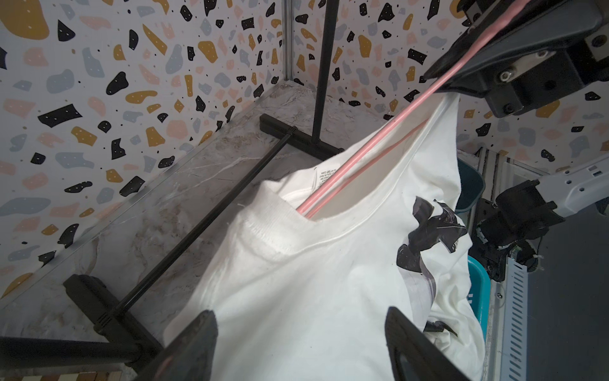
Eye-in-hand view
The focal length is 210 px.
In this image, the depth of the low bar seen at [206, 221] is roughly 47 cm.
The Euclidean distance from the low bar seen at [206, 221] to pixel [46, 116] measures 30 cm.
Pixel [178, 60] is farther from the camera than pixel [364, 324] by 32 cm.
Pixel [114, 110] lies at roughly 43 cm from the camera.
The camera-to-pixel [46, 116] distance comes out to 35 cm.
